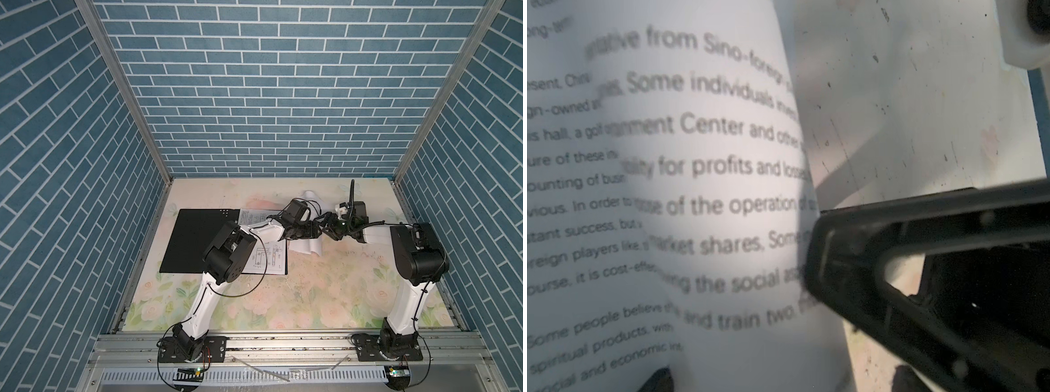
the text sheet at 687,167 z distance from camera (meters):
0.06
the text sheet at 687,167 offset left or right (meters; positive means right):
-0.02
